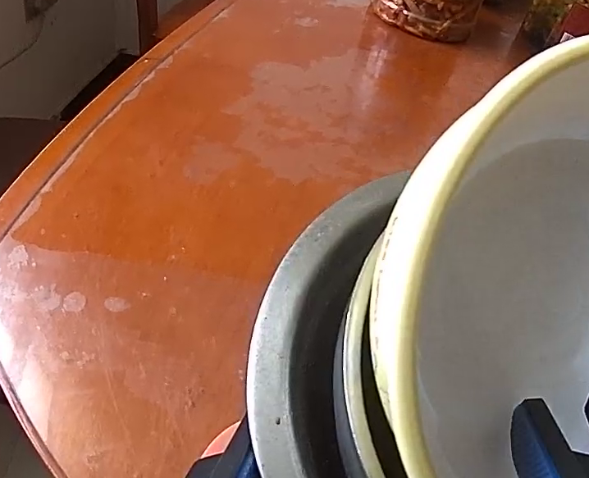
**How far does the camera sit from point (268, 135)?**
279 millimetres

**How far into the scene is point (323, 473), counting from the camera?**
92 millimetres

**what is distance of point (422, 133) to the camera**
304 millimetres

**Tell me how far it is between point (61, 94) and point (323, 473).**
1371 millimetres

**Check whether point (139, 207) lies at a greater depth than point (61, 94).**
no

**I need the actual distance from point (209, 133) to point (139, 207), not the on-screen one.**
66 millimetres

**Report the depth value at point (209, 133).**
274 millimetres

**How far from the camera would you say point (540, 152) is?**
105 millimetres

